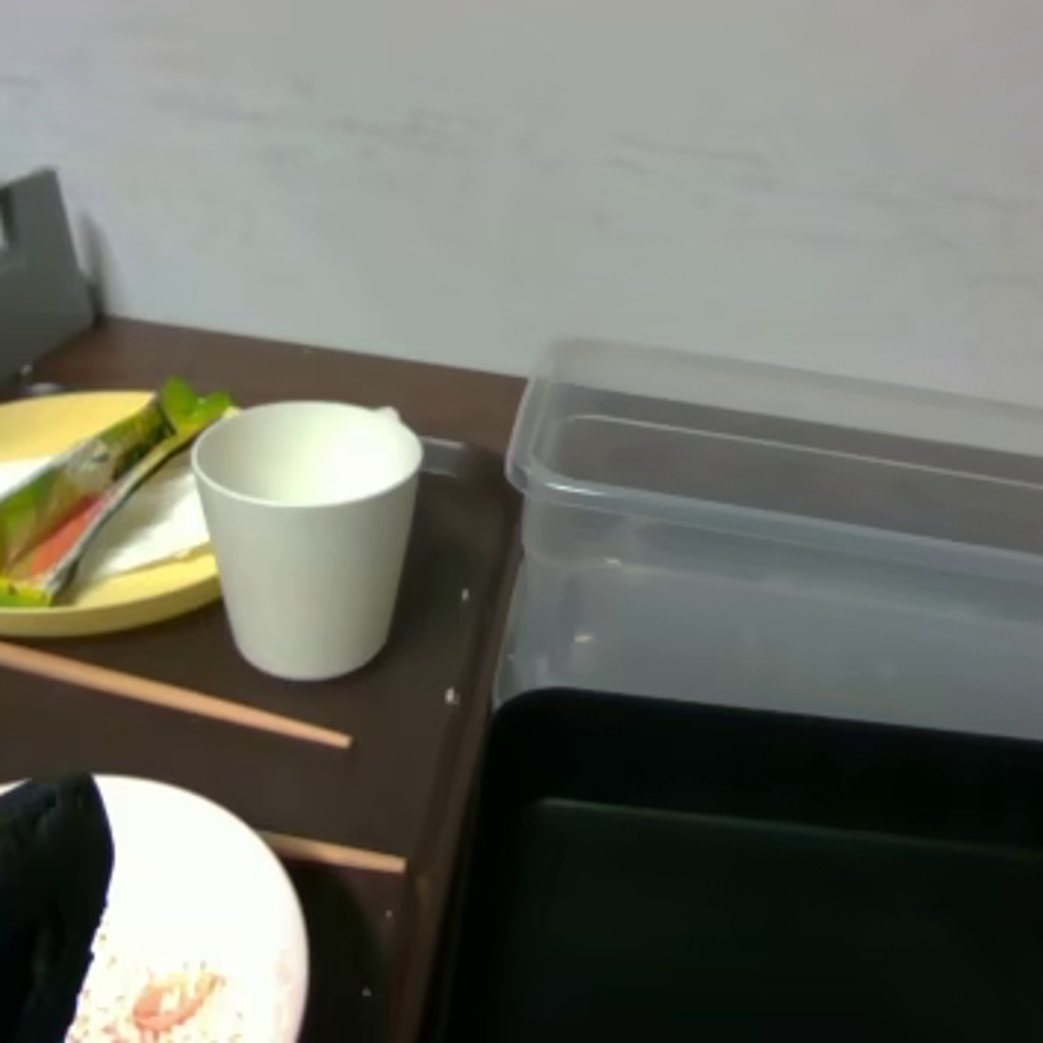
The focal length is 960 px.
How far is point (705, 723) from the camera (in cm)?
30.8
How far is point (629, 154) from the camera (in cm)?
55.1
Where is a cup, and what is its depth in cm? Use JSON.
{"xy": [301, 464], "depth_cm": 36.0}
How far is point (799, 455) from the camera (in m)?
0.418
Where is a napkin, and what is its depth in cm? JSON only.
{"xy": [157, 528], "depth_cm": 41.1}
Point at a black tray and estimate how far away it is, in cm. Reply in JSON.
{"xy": [761, 876], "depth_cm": 30.1}
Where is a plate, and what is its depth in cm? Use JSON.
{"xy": [22, 428], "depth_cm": 46.5}
